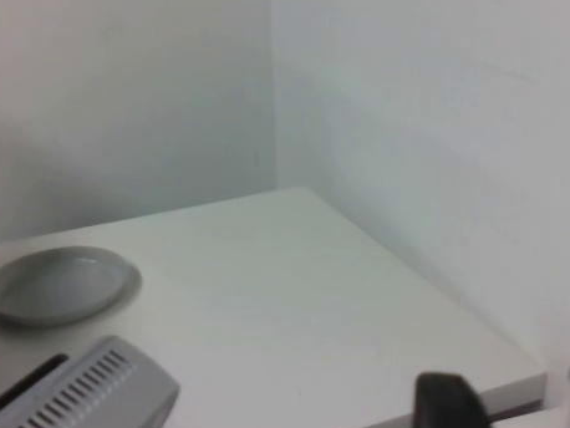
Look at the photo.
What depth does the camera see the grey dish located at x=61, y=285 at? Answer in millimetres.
899 millimetres

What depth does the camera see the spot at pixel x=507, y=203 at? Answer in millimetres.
717 millimetres

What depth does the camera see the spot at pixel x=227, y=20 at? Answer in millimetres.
1091 millimetres

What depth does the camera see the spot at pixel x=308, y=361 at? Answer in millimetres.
740 millimetres

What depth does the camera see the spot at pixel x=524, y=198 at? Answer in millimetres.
692 millimetres

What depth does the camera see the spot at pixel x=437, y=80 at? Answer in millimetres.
770 millimetres

